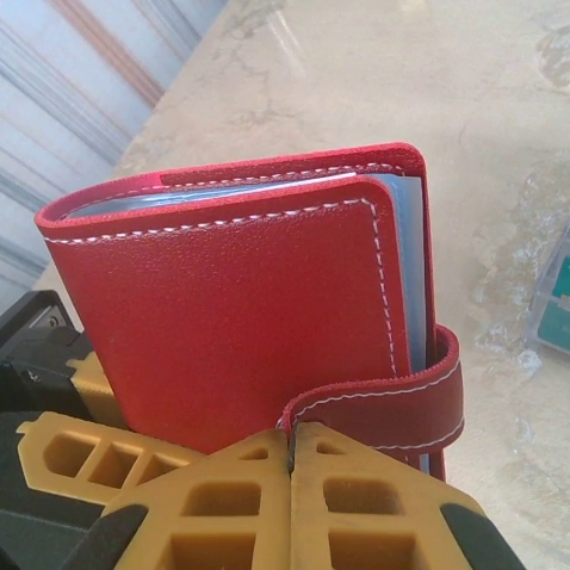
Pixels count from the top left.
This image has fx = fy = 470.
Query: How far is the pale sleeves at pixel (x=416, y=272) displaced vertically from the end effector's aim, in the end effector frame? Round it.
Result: Up 3 cm.
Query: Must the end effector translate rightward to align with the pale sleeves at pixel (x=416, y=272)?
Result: Yes.
